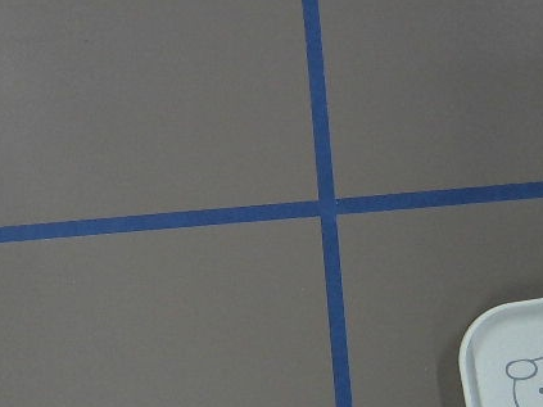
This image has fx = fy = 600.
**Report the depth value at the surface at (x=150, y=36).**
Roughly 38.4cm

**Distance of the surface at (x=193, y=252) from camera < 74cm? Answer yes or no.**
Yes

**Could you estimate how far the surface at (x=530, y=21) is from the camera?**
Roughly 37.9cm

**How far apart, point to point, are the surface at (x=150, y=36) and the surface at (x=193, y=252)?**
Roughly 13.9cm

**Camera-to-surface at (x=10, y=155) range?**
Roughly 37.9cm

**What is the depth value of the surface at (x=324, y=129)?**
Roughly 37.5cm

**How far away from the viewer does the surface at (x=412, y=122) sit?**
Roughly 37.3cm

